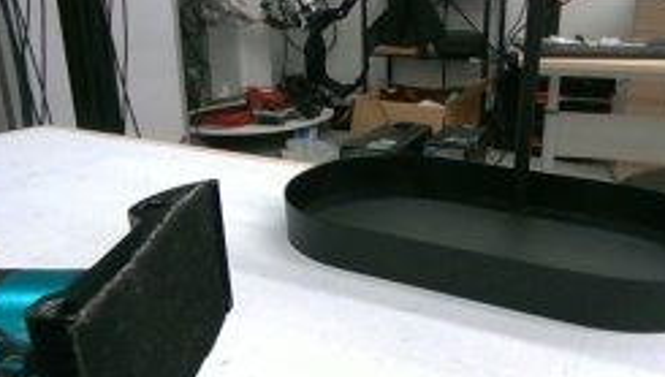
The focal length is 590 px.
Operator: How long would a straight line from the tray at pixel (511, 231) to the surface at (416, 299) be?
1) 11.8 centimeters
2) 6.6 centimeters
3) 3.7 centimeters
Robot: 1
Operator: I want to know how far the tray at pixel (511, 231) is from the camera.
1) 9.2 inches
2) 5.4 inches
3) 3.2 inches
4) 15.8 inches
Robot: 4
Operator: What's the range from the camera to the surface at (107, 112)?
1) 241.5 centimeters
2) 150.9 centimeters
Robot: 2
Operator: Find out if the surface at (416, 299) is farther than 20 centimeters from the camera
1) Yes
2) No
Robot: 1
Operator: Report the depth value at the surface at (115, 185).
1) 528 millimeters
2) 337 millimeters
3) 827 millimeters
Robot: 1
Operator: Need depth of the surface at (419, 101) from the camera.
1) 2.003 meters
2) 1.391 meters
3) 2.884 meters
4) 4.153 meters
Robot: 3
